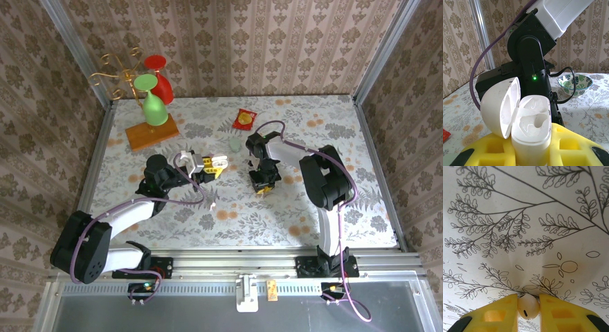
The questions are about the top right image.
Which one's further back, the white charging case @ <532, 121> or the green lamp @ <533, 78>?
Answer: The green lamp.
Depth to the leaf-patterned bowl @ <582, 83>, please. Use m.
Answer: 0.515m.
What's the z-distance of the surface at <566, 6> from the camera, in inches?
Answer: 7.4in.
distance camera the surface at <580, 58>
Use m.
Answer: 0.683m.
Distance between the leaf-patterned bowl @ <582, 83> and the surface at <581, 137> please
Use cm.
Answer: 48.5cm.
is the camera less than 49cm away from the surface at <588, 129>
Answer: Yes.
